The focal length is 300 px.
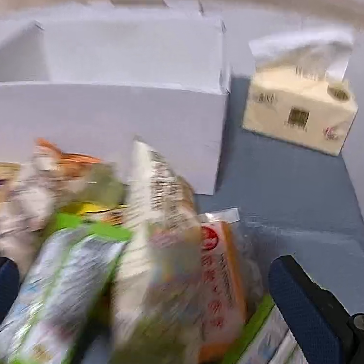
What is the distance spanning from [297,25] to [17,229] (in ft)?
1.515

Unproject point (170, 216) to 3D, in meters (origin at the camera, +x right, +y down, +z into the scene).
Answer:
(-0.008, 0.025, 0.213)

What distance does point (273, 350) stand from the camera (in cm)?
17.3

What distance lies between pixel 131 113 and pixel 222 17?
10.97 inches

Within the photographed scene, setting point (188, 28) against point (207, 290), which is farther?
point (188, 28)

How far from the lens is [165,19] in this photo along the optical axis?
1.192 feet

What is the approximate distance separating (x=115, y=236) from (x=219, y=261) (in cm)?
8.8

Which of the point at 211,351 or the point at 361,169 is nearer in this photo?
the point at 211,351

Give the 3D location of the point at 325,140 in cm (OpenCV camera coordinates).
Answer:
(17.8, -4.9, 33.9)

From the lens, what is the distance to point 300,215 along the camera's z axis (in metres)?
0.291

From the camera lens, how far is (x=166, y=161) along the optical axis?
27.7cm

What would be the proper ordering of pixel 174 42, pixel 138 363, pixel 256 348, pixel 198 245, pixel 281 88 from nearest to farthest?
pixel 138 363 → pixel 256 348 → pixel 198 245 → pixel 281 88 → pixel 174 42

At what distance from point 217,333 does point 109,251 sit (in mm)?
99

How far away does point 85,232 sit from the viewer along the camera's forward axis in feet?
0.707

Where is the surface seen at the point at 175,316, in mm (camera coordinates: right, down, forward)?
(-2, 76, 160)

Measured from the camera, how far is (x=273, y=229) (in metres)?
0.277

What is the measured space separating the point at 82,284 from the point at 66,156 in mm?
123

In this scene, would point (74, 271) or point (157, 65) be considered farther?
point (157, 65)

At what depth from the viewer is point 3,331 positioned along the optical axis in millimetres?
175

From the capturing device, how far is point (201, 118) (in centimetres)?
23.7

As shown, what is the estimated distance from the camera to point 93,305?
185 millimetres

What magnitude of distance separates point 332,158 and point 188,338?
29.6cm

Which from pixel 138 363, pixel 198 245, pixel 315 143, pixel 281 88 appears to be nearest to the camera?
pixel 138 363
